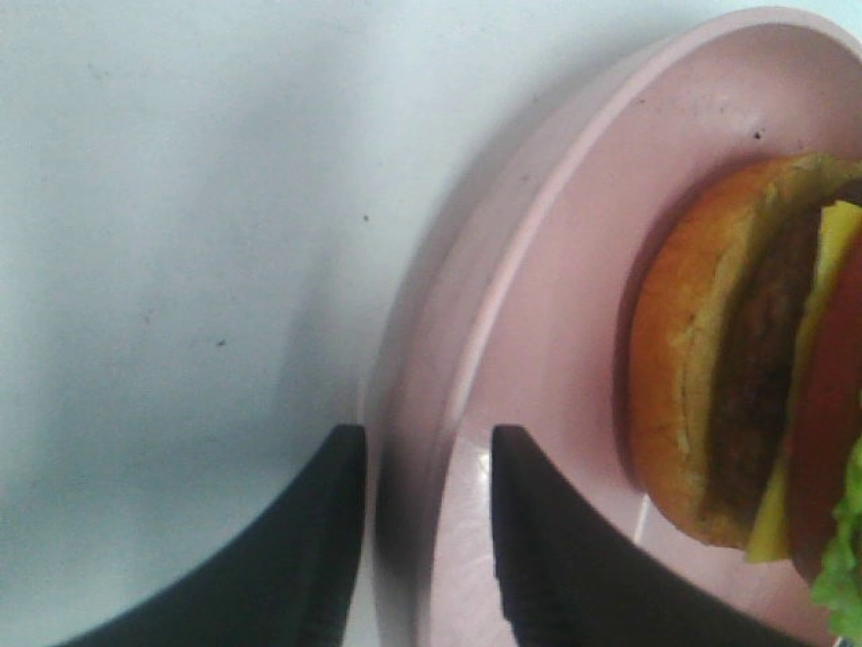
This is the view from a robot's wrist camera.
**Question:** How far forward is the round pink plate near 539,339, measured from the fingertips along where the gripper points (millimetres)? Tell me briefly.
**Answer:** The round pink plate near 539,339 is 42 millimetres ahead.

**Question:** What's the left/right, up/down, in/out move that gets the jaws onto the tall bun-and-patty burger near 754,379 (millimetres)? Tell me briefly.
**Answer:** 72 millimetres right, 2 millimetres up and 30 millimetres forward, gripper frame.

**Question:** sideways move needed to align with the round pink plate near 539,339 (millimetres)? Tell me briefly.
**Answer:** Something like 26 millimetres right.

